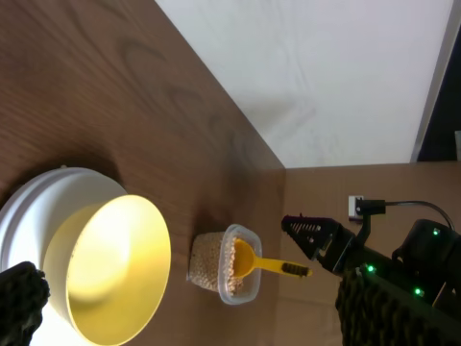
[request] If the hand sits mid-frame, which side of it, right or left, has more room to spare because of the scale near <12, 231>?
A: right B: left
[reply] A
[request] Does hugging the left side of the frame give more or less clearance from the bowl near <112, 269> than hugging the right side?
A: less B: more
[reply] A
